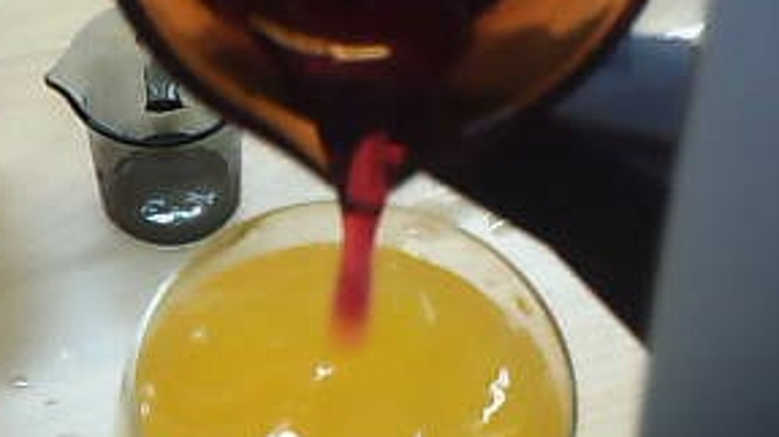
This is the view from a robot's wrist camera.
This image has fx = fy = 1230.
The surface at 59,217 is 0.0 centimeters above the table.
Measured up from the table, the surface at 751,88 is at 31.1 centimeters.
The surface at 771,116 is 31.1 centimeters above the table.
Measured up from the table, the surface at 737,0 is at 31.4 centimeters.
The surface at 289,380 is 20.0 centimeters above the table.
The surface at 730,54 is 31.2 centimeters above the table.
